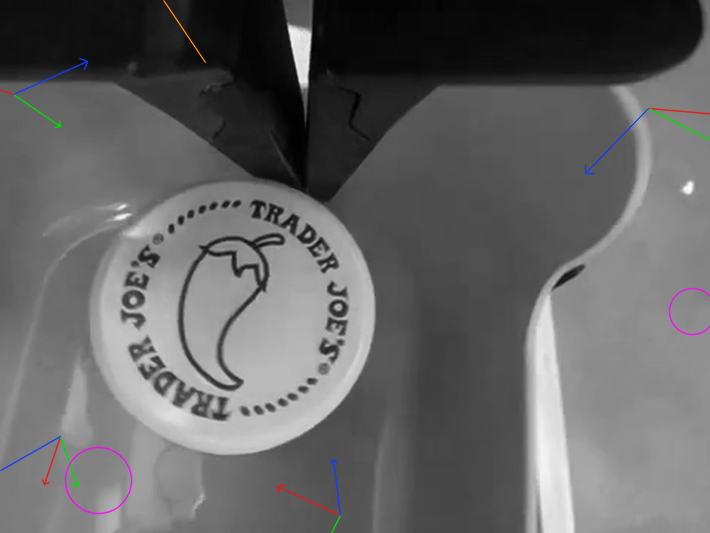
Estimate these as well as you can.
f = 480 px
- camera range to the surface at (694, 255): 1.33 m.
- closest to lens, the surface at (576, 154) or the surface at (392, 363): The surface at (576, 154).
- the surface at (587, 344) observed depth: 1.21 m.
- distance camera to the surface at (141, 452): 0.16 m.
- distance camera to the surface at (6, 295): 0.16 m.
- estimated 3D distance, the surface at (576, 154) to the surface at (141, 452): 0.16 m.
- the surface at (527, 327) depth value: 0.13 m.
